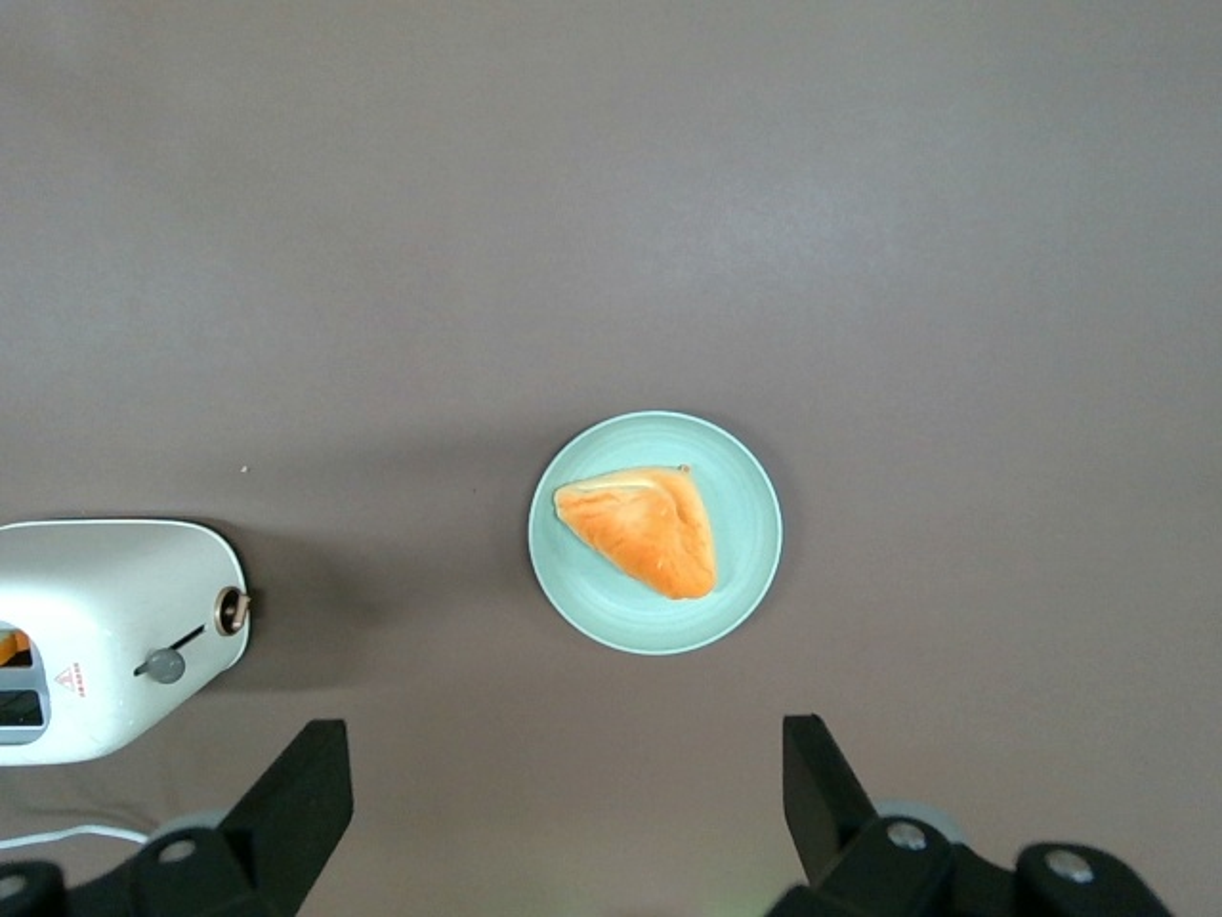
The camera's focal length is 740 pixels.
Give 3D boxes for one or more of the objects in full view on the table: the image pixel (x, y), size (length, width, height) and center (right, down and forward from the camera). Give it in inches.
light blue plate: [604, 604], [7.8, 7.7, 0.8], [1.4, 2.4, 23.6] in

